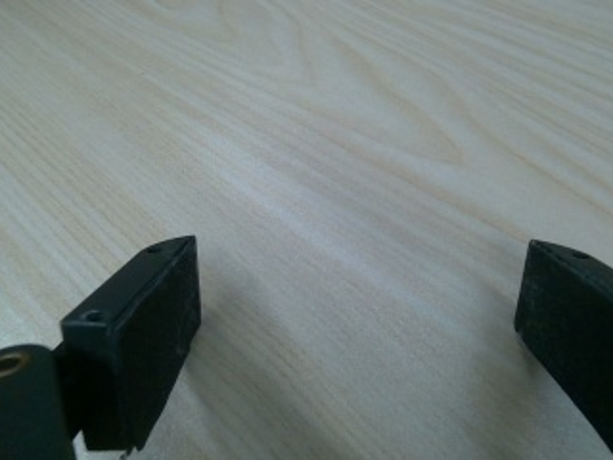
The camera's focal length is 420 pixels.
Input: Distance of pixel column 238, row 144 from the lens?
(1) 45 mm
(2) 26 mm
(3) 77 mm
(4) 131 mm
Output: (4) 131 mm
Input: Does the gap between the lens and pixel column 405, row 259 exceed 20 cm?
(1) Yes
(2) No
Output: (2) No
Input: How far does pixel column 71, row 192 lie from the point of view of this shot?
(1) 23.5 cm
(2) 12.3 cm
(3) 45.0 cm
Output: (2) 12.3 cm
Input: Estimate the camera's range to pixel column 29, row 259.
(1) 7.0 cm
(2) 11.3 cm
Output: (2) 11.3 cm
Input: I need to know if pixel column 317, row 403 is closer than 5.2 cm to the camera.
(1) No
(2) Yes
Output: (1) No
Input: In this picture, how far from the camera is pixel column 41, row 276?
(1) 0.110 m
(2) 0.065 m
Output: (1) 0.110 m
